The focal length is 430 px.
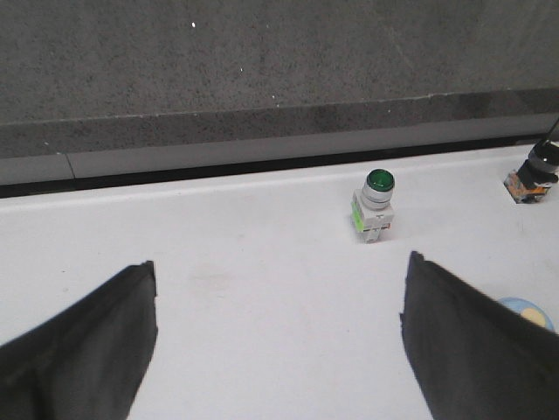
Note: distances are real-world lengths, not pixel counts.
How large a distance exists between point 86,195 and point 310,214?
23.7 centimetres

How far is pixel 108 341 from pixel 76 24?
0.503 metres

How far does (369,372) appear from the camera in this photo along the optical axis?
1.162 feet

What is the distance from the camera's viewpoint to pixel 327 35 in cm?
52.7

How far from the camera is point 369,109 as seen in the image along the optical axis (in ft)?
1.470

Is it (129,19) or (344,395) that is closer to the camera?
(344,395)

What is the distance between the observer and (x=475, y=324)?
0.081m

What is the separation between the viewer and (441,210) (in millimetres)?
477

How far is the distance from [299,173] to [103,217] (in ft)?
0.707

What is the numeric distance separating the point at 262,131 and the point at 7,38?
0.292 metres

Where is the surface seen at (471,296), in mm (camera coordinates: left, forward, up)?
(-39, 87, -21)

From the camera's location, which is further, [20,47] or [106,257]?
[20,47]

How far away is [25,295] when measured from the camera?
1.225 ft

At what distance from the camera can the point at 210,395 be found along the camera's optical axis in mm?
333

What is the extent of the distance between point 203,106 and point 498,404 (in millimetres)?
376

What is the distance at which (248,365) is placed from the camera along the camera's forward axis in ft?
1.149

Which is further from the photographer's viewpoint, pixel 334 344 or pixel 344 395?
pixel 334 344

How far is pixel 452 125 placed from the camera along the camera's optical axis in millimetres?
514

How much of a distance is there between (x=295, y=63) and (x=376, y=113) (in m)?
0.106

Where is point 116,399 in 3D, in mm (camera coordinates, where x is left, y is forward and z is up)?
(33, 88, -42)

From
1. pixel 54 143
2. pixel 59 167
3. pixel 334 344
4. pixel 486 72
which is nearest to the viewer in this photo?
pixel 334 344

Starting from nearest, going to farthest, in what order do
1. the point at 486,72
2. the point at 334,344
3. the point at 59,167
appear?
the point at 334,344
the point at 59,167
the point at 486,72

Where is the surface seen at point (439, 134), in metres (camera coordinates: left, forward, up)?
(-0.194, 0.523, 0.068)
